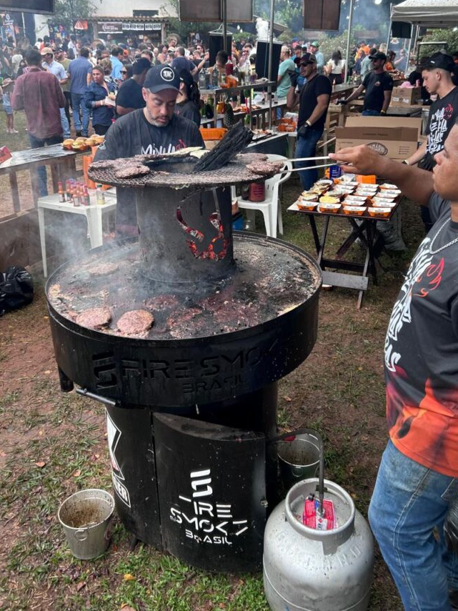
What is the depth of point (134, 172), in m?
2.344
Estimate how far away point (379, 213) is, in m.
5.119
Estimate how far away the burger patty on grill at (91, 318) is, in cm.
226.2
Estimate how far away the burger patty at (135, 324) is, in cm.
219.9
